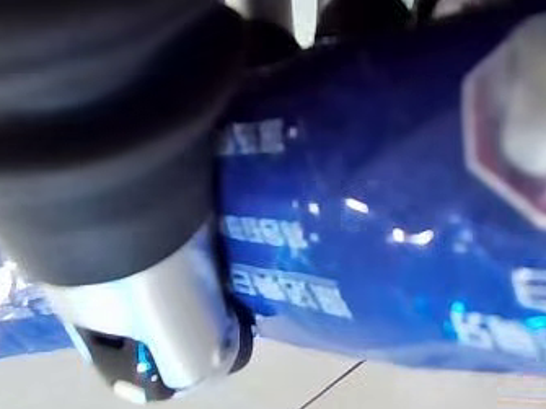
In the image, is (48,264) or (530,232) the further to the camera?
(48,264)

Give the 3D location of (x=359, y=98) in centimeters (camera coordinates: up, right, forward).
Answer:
(1.6, 1.3, 7.2)

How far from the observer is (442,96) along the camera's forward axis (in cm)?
6.5

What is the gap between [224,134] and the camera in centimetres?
8.9

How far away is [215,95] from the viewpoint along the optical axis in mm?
73

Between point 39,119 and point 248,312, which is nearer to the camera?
point 39,119

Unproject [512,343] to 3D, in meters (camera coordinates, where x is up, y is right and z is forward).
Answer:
(-0.020, 0.035, 0.073)

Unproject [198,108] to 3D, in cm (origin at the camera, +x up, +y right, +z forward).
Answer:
(1.4, -1.1, 7.1)

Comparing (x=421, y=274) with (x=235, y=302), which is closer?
(x=421, y=274)

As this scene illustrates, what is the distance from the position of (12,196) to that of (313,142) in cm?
4.5

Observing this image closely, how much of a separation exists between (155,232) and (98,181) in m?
0.018

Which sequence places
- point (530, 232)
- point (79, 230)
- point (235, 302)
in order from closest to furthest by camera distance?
point (530, 232)
point (79, 230)
point (235, 302)

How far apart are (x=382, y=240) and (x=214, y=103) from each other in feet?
0.107

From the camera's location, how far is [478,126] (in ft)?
0.208

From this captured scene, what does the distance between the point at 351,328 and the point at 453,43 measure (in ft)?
0.178

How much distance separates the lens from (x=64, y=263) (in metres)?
0.086

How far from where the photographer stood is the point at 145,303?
99 mm

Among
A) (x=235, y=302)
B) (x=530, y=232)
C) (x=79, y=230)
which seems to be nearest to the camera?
(x=530, y=232)

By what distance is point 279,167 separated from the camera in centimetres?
8.3

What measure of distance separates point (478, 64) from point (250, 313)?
0.080m

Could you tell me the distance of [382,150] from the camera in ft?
0.233

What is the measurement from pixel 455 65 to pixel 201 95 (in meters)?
0.035

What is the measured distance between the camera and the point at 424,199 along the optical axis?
0.226 ft
